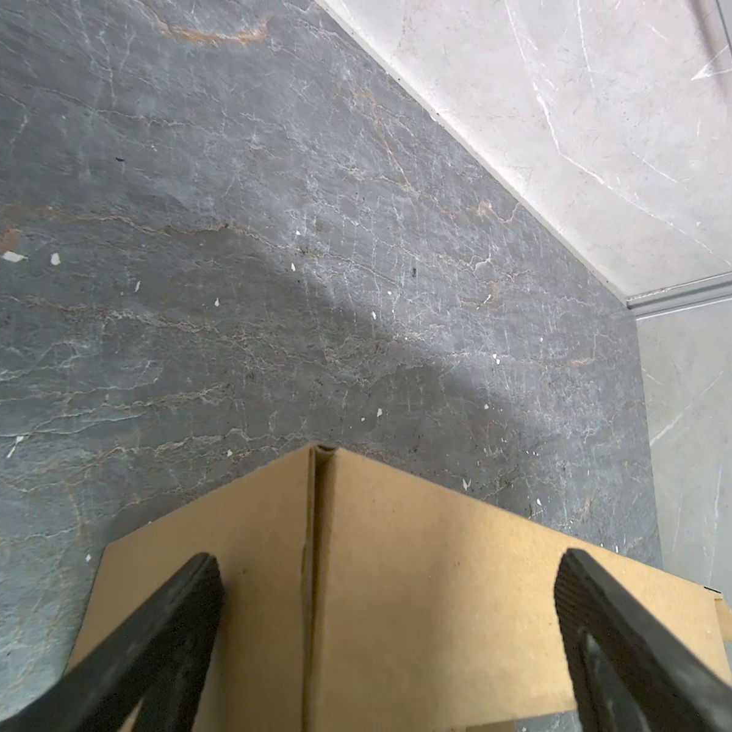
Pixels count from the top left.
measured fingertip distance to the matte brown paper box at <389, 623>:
0.008m
